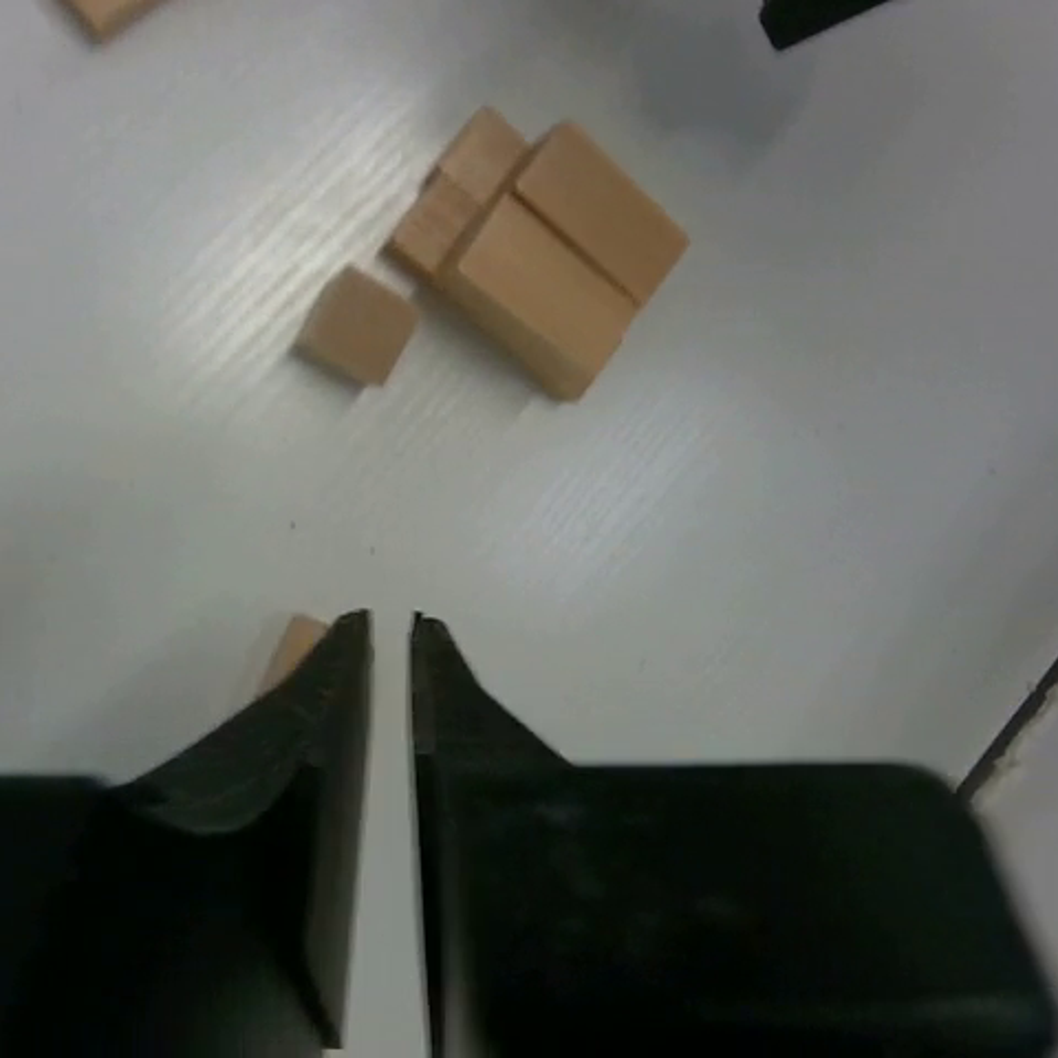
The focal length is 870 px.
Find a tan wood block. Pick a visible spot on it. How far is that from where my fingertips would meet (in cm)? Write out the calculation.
Where the fingertips would meet: at (387, 638), depth ≈ 14.9 cm
Tan wood block: at (486, 153), depth ≈ 25.0 cm
Forward = object depth - fingertip depth = 25.0 - 14.9 = 10.1 cm
Right of the fingertips ≈ 2.4 cm
Down from the fingertips ≈ -12.8 cm
Total distance = √(forward² + right² + down²) = √(10.1² + 2.4² + (-12.8)²) = 16.5 cm
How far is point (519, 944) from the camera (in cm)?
3.3
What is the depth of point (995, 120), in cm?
31.3
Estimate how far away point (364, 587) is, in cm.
26.8
